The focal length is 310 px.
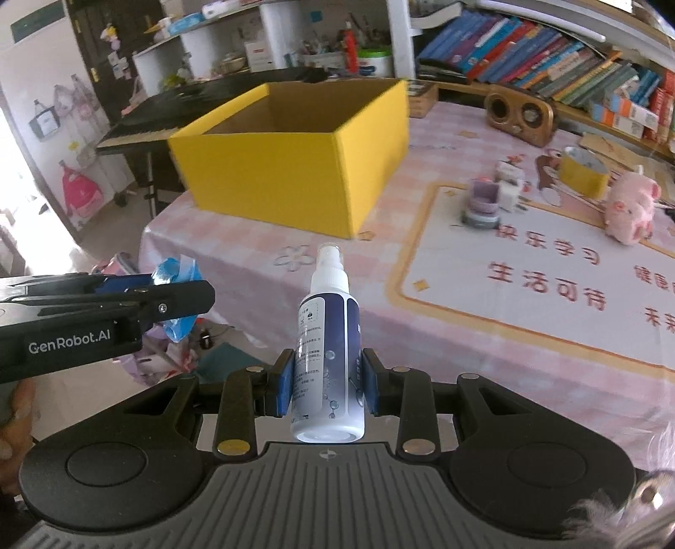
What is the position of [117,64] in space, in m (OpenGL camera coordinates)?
(-1.340, 1.392, -1.327)

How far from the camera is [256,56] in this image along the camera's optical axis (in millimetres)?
817

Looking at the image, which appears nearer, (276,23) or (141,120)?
(276,23)

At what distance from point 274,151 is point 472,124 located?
1.403 feet

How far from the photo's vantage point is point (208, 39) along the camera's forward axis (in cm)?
89.0

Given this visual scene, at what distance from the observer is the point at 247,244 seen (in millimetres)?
345

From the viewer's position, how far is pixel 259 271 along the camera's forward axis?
314 millimetres

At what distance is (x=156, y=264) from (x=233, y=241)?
0.649 ft

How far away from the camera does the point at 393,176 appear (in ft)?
1.291

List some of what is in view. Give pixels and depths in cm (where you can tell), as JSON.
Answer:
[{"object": "pink pig toy", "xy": [631, 206]}, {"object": "white spray bottle", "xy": [329, 363], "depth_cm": 11.9}, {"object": "tape roll", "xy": [584, 170], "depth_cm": 30.8}]

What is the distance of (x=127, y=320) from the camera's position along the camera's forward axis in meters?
0.102

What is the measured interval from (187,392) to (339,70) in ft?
3.120

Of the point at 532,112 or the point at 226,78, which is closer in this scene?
the point at 532,112

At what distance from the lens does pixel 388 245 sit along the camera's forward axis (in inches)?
12.25

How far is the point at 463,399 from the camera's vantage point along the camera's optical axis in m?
0.075

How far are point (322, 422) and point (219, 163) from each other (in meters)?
0.308

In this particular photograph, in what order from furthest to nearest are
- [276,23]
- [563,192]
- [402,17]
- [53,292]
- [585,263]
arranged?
[276,23] > [402,17] > [563,192] > [585,263] > [53,292]

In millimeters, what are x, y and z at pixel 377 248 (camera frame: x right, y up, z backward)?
(52, 32, -310)
